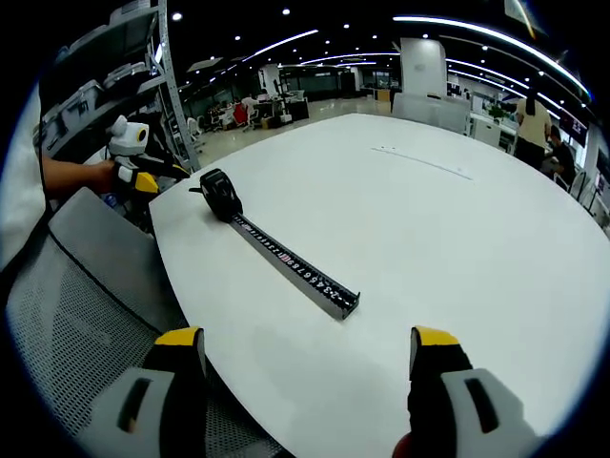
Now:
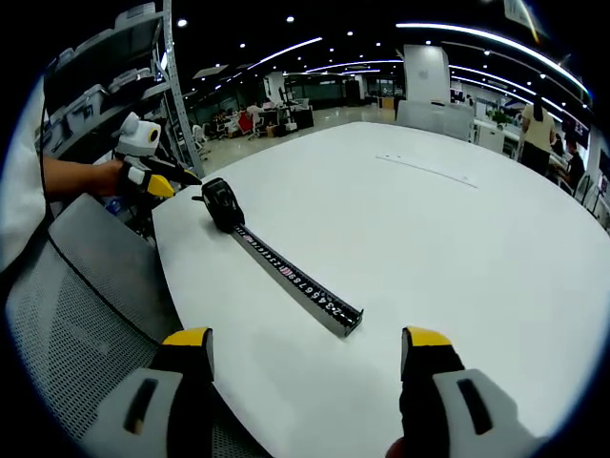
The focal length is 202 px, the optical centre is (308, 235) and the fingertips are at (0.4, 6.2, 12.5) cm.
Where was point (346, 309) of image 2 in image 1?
[343, 293]
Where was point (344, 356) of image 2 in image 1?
[342, 339]
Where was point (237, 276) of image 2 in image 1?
[236, 264]
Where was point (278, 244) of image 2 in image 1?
[276, 232]
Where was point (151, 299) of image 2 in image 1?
[152, 290]
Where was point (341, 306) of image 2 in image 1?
[338, 290]
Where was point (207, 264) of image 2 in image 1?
[205, 253]
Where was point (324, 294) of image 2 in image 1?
[322, 278]
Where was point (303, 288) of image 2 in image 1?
[301, 273]
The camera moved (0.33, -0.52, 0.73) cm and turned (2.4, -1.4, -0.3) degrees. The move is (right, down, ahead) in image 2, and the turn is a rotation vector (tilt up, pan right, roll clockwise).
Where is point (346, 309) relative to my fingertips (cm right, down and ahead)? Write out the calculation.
Match in image 1: (343, 293)
Lens distortion: small
Without the rotation = (343, 293) rotated by (-2.4, 1.4, 0.3) degrees = (348, 303)
Parallax in y = 303 − 309 = -6 px, too small to triangulate
Depth by eye ≈ 18.2 cm
Right of the camera ≈ 3.6 cm
Down from the camera ≈ 7.0 cm
From the fingertips = (right, down, depth) − fingertips = (3.6, 7.0, 18.2) − (0.4, 6.2, 12.5) = (3.2, 0.8, 5.7) cm
Between the fingers? no
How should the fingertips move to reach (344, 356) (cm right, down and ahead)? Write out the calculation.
Match in image 1: (342, 339)
Lens distortion: too large to triangulate
Depth by eye ≈ 15.7 cm
Right of the camera ≈ 3.2 cm
Down from the camera ≈ 10.9 cm
From the fingertips = (right, down, depth) − fingertips = (3.2, 10.9, 15.7) − (0.4, 6.2, 12.5) = (2.8, 4.7, 3.2) cm
Between the fingers? no
